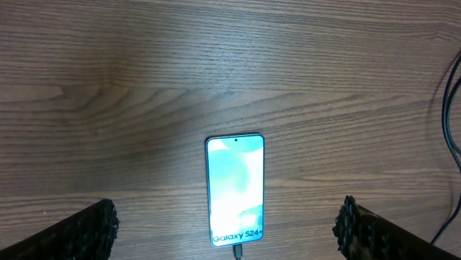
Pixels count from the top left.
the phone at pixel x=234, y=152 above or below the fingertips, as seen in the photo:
Above.
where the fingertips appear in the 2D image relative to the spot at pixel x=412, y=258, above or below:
Above.
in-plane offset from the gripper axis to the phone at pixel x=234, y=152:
0.2 inches to the right / 3.2 inches down.
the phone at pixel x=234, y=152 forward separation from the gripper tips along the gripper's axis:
7.1 inches.
